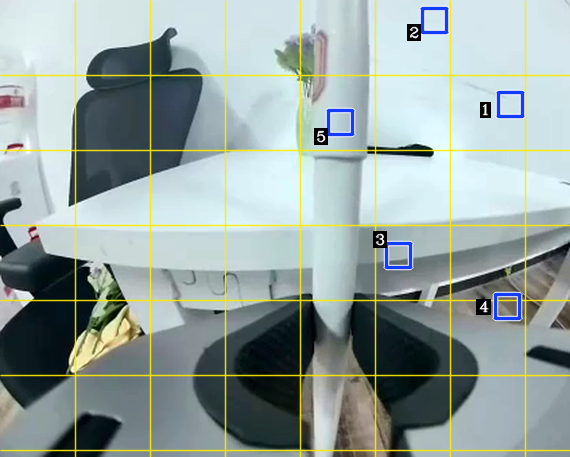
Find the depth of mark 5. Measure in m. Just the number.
0.076
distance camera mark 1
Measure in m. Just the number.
0.459
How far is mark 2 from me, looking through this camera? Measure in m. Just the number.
0.375
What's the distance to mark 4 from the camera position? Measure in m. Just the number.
0.713
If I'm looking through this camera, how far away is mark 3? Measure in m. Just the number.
0.107
